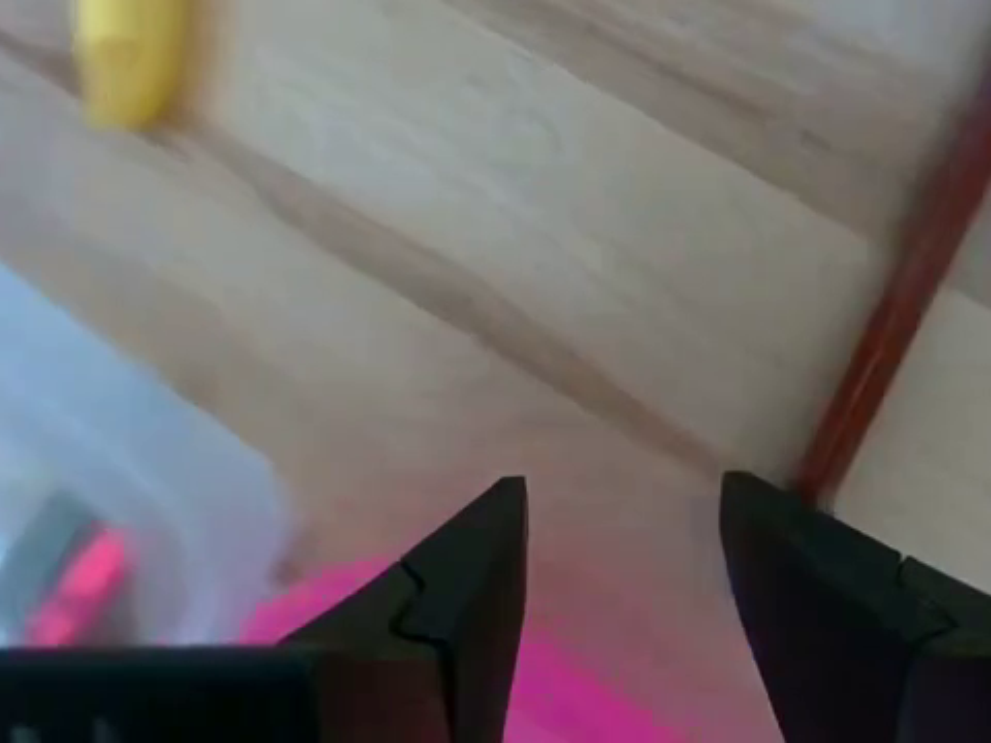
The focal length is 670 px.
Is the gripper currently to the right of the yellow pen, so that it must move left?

yes

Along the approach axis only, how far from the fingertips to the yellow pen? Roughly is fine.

about 3 centimeters

